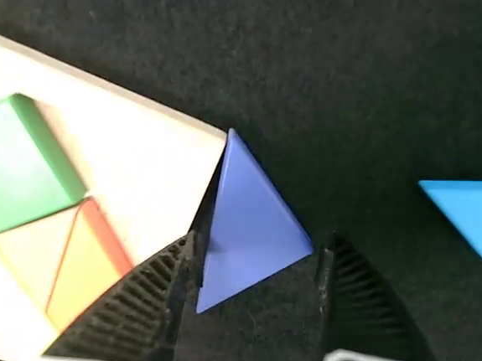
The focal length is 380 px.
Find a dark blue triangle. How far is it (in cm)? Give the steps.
Location: (248, 222)
Edges: (212, 220), (309, 238)
Apparent size = sqrt((309 - 212)**2 + (238 - 220)**2) = 99 px
True size ~ 3.4 cm
Depth = focal length * true size / apparent size = 380 * 3.4 / 99 = 13.1 cm
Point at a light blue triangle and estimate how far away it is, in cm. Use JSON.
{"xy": [466, 214], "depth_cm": 11.9}
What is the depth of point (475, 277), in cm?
13.9
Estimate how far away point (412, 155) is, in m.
0.12
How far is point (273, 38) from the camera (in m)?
0.11
